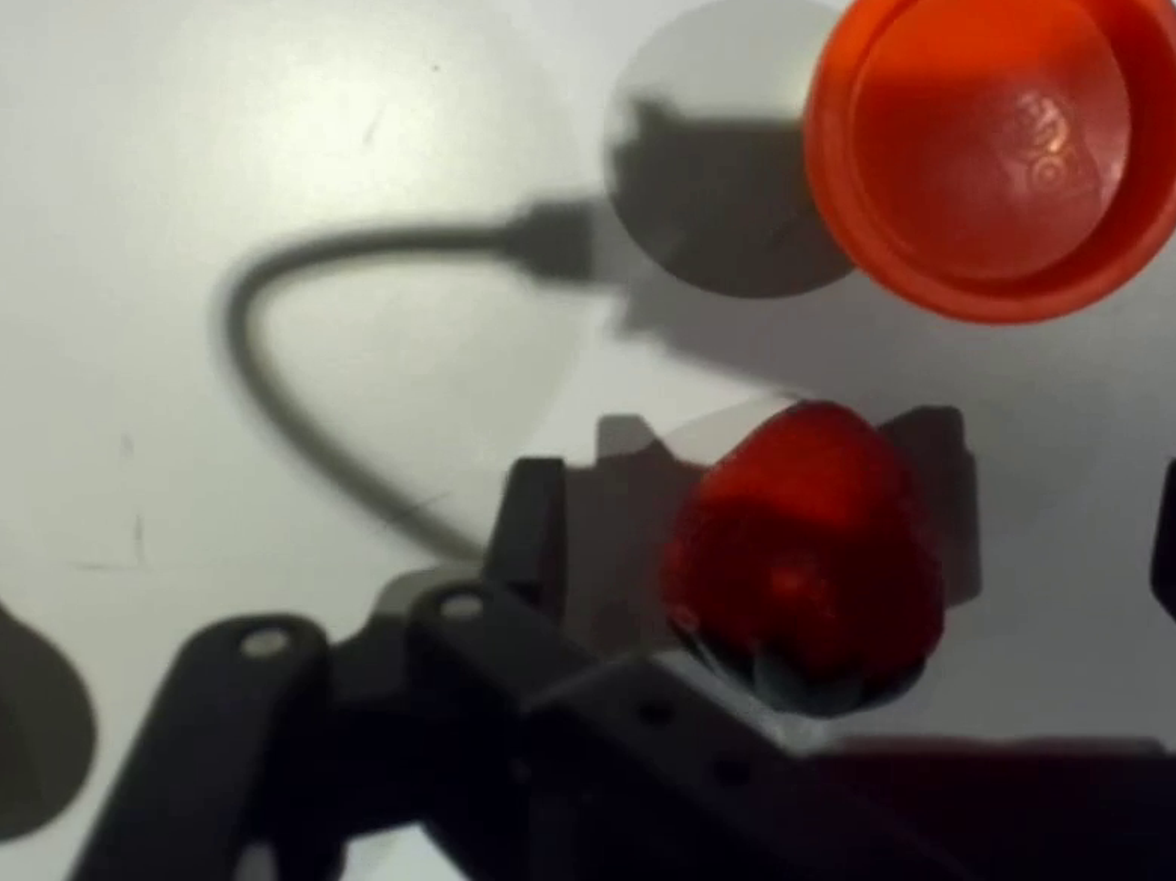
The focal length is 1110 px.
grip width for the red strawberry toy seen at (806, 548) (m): 0.045
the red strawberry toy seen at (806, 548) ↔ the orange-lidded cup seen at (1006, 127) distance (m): 0.067
